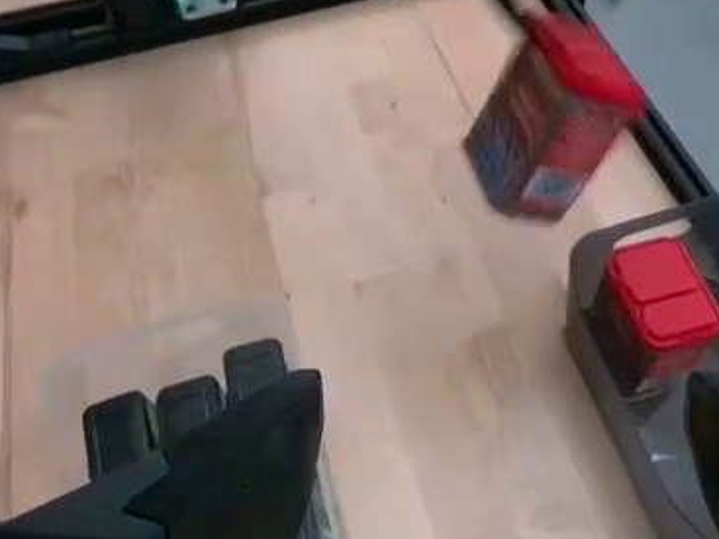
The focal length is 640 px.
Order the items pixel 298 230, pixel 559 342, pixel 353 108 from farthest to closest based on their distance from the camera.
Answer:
pixel 353 108 → pixel 298 230 → pixel 559 342

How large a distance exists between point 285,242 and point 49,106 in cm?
26.9

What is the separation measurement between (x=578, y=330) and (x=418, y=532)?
0.505ft

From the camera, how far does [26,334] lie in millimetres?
470

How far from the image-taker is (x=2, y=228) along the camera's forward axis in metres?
0.52

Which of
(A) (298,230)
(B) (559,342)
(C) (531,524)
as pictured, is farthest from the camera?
(A) (298,230)

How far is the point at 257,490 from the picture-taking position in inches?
3.09

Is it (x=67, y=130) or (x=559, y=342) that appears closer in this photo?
(x=559, y=342)

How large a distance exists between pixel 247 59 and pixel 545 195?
376 millimetres

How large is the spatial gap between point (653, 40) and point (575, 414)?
5.654ft

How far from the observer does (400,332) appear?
0.43 metres

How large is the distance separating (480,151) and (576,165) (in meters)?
0.06

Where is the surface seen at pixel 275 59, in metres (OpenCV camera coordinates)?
(-0.074, -0.190, 0.595)

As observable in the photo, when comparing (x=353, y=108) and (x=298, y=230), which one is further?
(x=353, y=108)

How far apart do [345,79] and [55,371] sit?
32.6cm

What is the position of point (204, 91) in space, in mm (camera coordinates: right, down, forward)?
(-133, -156, 582)

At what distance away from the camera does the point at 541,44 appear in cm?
28.8

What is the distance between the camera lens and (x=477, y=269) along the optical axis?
450 millimetres

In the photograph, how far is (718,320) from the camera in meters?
0.31

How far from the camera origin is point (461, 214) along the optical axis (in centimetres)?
47.7

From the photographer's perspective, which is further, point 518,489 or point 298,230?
point 298,230

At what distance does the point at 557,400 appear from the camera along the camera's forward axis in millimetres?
390

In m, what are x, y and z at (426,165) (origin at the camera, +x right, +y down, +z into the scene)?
(0.055, -0.083, 0.507)
